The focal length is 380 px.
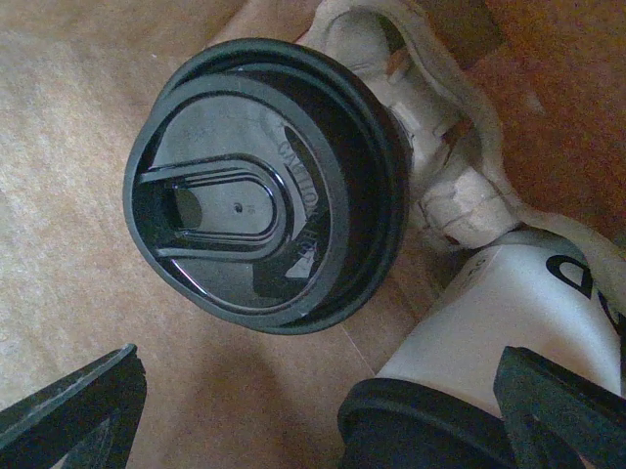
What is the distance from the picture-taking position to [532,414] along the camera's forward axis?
8.0cm

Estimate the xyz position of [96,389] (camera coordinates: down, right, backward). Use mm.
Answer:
(31, -43, -76)

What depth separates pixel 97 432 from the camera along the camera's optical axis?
0.08 metres

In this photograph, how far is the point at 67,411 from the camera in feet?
0.22

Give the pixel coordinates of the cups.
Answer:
(411, 430)

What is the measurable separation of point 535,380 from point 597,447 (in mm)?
16

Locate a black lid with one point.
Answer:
[256,186]

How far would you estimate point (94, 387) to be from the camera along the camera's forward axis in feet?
0.25

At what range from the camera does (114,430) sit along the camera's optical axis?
0.08m

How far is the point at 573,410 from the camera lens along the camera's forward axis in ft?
0.22

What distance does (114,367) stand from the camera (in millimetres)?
83

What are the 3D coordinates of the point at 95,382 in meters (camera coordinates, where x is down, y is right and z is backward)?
(0.030, -0.043, -0.076)

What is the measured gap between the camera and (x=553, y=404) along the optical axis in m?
0.07

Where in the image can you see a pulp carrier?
[430, 107]
